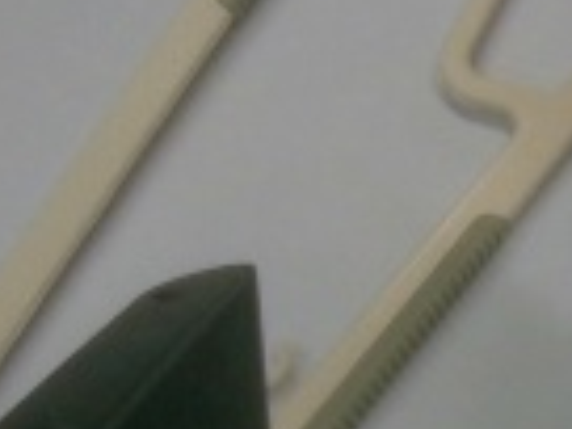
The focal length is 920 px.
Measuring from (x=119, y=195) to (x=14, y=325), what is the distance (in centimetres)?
3.2

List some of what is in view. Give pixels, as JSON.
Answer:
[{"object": "hanger", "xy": [515, 170]}]

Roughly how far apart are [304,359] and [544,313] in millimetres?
45

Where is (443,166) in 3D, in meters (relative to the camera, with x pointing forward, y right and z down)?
(0.181, 0.031, -0.010)

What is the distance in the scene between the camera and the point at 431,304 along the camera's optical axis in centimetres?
16.7

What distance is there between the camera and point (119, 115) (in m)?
0.208

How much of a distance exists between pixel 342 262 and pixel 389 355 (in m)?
0.022

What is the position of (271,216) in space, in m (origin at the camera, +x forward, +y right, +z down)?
(0.187, -0.002, 0.001)

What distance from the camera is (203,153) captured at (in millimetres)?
198

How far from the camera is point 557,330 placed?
159mm

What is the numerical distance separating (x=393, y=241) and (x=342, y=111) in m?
0.033

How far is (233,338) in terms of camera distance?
0.298ft

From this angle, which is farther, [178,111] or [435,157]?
[178,111]

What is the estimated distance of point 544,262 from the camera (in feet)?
0.543

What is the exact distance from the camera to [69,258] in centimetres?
19.5

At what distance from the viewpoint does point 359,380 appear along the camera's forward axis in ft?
0.541
